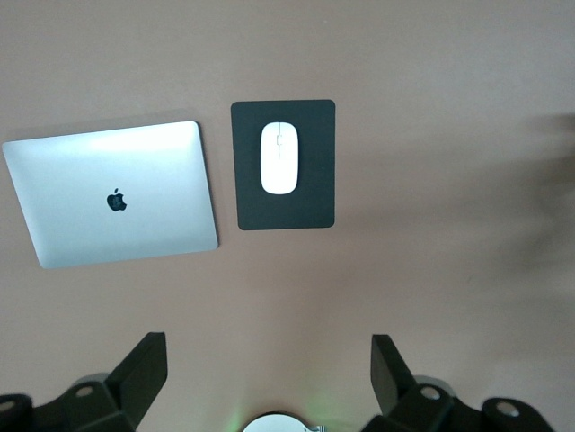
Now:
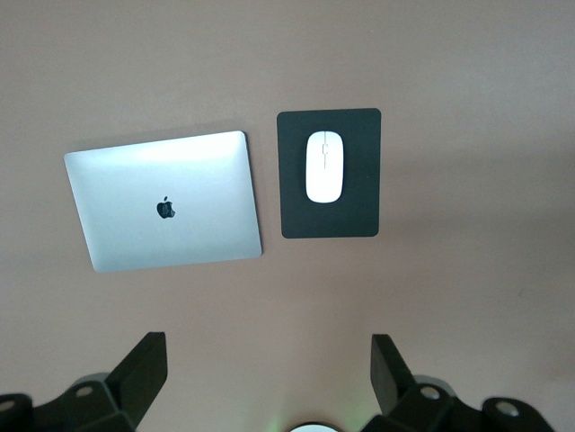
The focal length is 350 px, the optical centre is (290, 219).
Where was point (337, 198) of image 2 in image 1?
[293, 189]
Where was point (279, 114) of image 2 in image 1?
[233, 104]
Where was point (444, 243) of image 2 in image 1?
[397, 233]
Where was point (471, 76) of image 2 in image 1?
[421, 69]
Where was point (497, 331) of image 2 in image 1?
[448, 317]
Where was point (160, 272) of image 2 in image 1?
[113, 266]
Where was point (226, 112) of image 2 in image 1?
[178, 102]
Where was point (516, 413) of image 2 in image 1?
on the gripper
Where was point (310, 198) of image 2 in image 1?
[266, 190]
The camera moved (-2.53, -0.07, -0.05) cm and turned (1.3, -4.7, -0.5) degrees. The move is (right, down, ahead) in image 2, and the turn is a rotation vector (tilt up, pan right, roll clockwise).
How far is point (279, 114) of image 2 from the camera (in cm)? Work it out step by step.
In image 1: (233, 104)
Lens distortion: small
With the camera's turn undone = (233, 104) rotated by (-1.3, 4.7, 0.5) degrees = (263, 113)
Parallax in x = 263 - 279 = -16 px
Pixels from centre = 263 - 290 = -27 px
Depth = (focal length × move right - pixels from centre × move ahead) / parallax = (350 × (-2.53) - (-27) × (-0.05)) / (-16) = (-885.5 - 1.35) / (-16) = -886.85 / (-16) = 55.4 cm
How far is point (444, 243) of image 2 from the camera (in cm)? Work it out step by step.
In image 1: (397, 233)
Lens distortion: small
With the camera's turn undone = (397, 233) rotated by (-1.3, 4.7, 0.5) degrees = (429, 243)
Parallax in x = 429 - 444 = -15 px
Pixels from centre = 429 - 290 = 139 px
Depth = (focal length × move right - pixels from centre × move ahead) / parallax = (350 × (-2.53) - 139 × (-0.05)) / (-15) = (-885.5 - (-6.95)) / (-15) = -878.55 / (-15) = 58.6 cm
